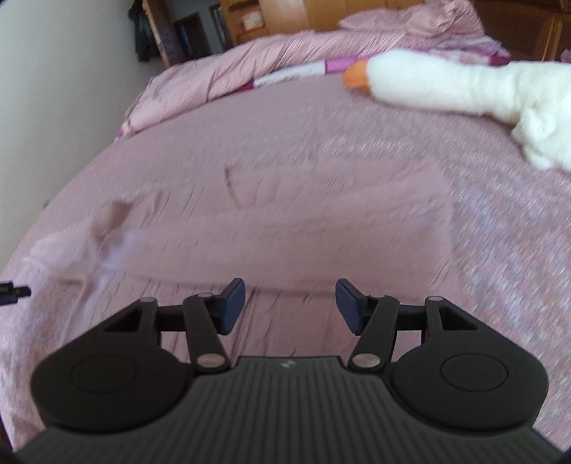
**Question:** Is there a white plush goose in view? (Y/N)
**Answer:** Y

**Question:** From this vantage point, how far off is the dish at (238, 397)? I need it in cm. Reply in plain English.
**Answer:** I can't see the dish here.

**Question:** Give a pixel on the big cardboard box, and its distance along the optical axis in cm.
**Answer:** I can't answer that: there isn't a big cardboard box in the photo.

